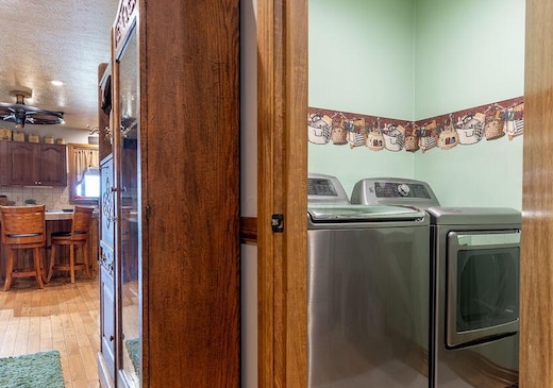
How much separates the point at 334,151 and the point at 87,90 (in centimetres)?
430

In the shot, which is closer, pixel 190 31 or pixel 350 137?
pixel 190 31

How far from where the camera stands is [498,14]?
246 centimetres

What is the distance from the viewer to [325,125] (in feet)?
8.40

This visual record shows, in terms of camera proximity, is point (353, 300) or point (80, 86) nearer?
point (353, 300)

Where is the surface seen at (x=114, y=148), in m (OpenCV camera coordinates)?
(-0.69, -0.19, 1.68)

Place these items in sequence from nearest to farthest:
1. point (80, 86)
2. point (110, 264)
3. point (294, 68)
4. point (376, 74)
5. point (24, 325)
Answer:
point (294, 68) → point (110, 264) → point (376, 74) → point (24, 325) → point (80, 86)

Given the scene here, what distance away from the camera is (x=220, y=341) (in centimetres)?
121

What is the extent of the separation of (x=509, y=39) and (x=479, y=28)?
0.26m

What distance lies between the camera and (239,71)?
1.28m

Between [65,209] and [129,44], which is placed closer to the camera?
[129,44]

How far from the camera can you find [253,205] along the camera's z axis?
3.92 feet

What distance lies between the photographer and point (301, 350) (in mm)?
1088

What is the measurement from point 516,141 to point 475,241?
0.79 metres

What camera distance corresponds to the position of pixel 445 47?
2.76 meters

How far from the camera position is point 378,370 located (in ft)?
5.48

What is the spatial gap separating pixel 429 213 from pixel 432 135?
1122 millimetres

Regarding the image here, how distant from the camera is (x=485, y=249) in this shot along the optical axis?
2.02 meters

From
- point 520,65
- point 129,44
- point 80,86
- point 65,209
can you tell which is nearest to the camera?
point 129,44

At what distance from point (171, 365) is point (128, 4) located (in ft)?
3.92

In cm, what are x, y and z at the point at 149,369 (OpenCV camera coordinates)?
(-37, 51, 111)

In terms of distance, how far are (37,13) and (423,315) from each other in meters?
3.57

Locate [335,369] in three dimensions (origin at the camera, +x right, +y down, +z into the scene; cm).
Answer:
(24, 73, 156)
